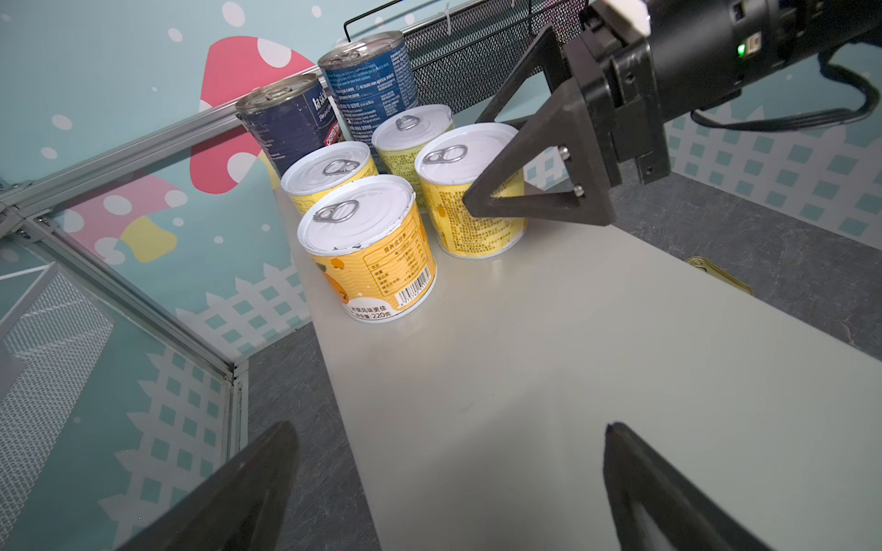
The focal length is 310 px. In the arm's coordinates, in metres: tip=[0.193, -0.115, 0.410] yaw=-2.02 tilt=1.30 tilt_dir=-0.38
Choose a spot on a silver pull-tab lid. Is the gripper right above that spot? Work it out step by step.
Silver pull-tab lid: pixel (335, 213)
Spot straight below the gripper: (475, 494)
Gap right in the picture ≈ -0.071 m
Gap up in the picture ≈ 0.133 m
Picture right, in the arm's axes = (cos(yaw), sin(yaw)) = (cos(-2.02), sin(-2.02)) = (-0.434, -0.901)
Picture up, in the arm's axes = (-sin(yaw), cos(yaw)) = (0.901, -0.434)
Move = gap right × picture right + gap up × picture up = -0.071 × (-0.434, -0.901) + 0.133 × (0.901, -0.434) = (0.151, 0.006) m
New position = tip + move = (0.193, -0.115) + (0.151, 0.006) = (0.344, -0.109) m
Length of the move = √(0.151² + 0.006²) = 0.151 m
Lined up (within 0.02 m)? 0.151 ≥ 0.02, so no
